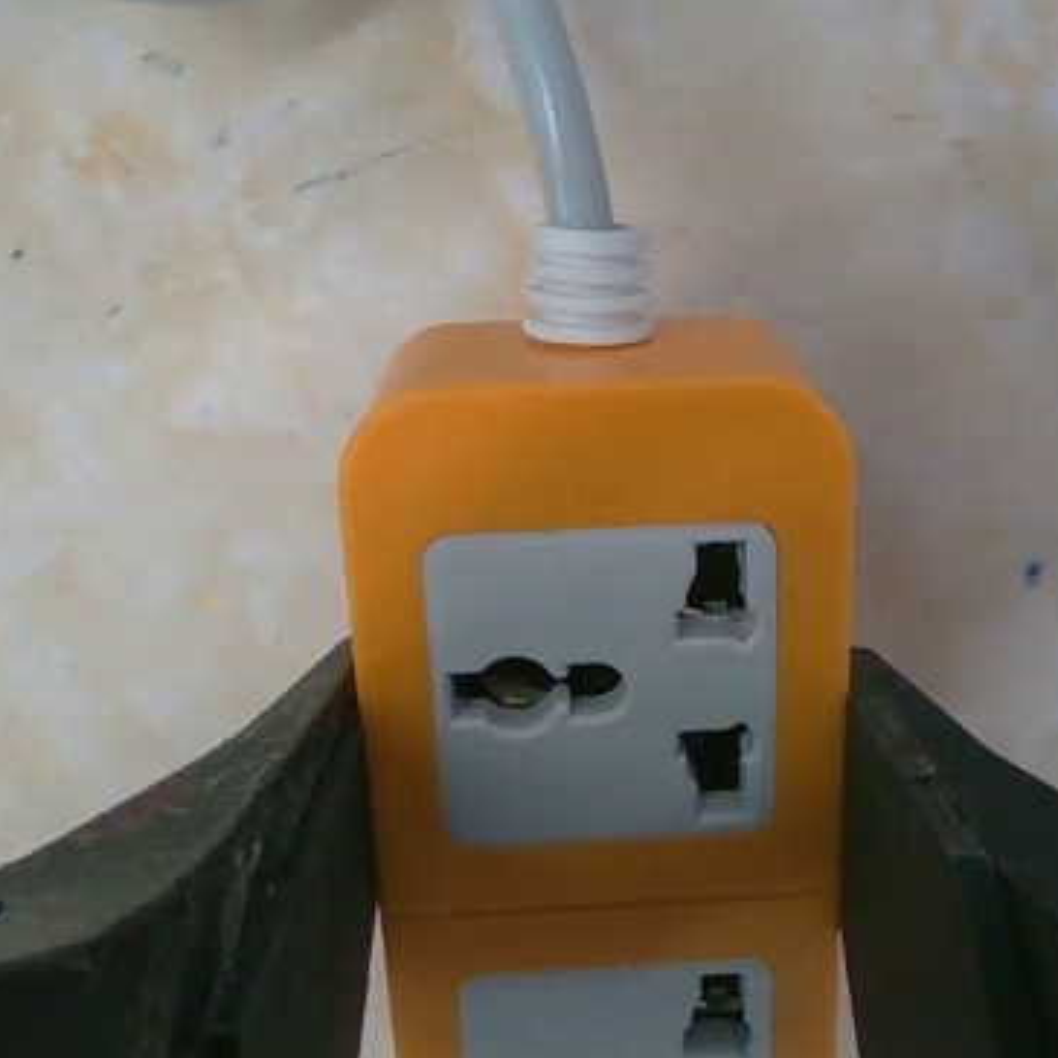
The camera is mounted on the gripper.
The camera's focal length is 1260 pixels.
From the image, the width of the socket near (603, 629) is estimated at 3.3 cm.
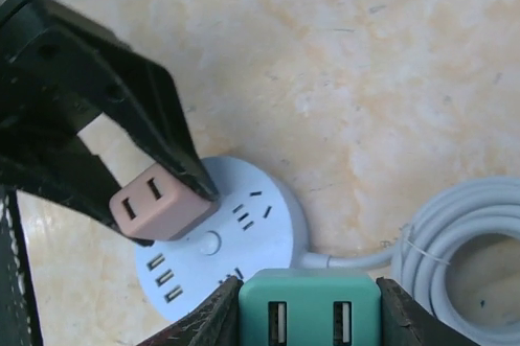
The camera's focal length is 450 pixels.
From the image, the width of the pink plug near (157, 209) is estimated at 4.1 cm.
